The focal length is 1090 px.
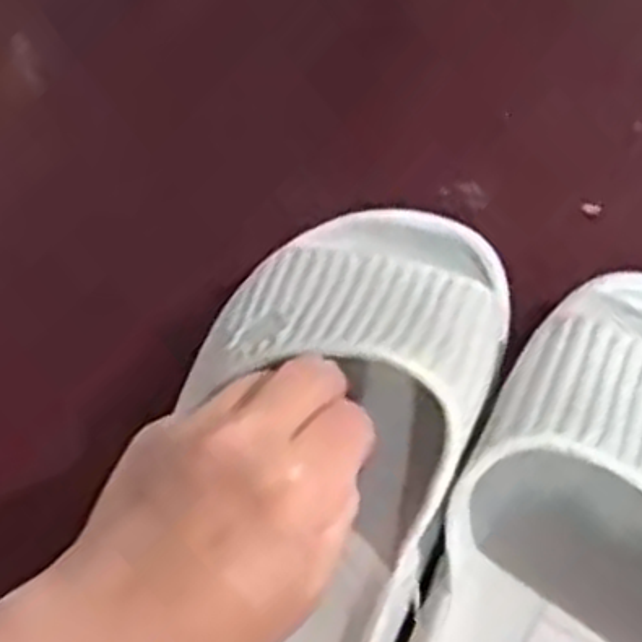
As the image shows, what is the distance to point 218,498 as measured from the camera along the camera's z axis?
306 mm

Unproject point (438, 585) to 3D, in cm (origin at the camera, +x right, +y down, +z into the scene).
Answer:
(3.8, 8.9, 36.4)

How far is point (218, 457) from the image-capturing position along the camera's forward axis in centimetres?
30.8

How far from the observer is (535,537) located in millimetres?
382

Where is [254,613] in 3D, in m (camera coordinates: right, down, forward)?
(-0.020, 0.085, 0.312)

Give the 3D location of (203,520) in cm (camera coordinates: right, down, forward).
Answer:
(-3.4, 5.7, 30.6)

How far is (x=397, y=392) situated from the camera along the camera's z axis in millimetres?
416

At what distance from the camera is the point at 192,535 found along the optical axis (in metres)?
0.305

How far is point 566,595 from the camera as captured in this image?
0.378 m

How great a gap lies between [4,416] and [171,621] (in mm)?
441

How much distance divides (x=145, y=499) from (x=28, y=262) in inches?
16.07

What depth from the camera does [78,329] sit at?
2.374 ft

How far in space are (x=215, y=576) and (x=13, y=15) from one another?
0.495m

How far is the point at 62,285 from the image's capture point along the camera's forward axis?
0.710 meters

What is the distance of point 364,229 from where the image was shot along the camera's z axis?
43.9cm
